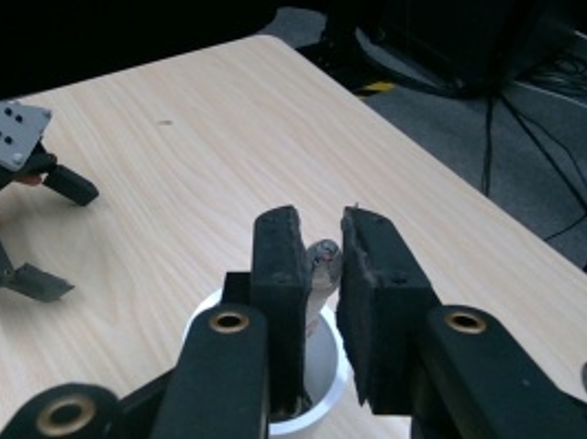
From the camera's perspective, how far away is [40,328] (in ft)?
1.084

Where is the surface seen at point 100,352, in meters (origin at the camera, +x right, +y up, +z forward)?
(-0.134, -0.092, 0.326)

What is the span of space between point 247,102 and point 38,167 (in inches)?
9.61

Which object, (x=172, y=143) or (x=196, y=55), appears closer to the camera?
(x=172, y=143)

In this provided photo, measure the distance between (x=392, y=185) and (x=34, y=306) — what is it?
0.334m

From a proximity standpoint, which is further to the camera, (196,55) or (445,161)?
(445,161)

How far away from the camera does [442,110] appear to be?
5.650ft

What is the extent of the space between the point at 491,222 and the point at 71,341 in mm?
381

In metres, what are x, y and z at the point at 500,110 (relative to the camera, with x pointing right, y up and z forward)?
(0.756, 0.399, 1.771)

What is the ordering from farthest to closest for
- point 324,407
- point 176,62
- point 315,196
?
point 176,62 > point 315,196 > point 324,407

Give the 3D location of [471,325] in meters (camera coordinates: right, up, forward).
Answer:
(0.026, -0.016, 0.071)

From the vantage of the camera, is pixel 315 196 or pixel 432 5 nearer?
pixel 315 196

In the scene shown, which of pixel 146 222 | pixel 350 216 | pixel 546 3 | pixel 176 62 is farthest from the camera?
pixel 546 3

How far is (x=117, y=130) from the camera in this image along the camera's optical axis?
1.561ft

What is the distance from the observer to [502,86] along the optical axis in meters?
1.834

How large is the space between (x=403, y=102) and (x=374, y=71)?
0.186 m

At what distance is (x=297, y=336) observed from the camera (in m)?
0.078

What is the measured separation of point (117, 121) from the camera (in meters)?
0.484

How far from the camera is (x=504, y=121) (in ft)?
5.660

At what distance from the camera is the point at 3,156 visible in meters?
0.276

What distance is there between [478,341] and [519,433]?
0.016 meters

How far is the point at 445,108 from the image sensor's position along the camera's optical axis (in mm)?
1731

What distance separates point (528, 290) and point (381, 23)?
166.1cm
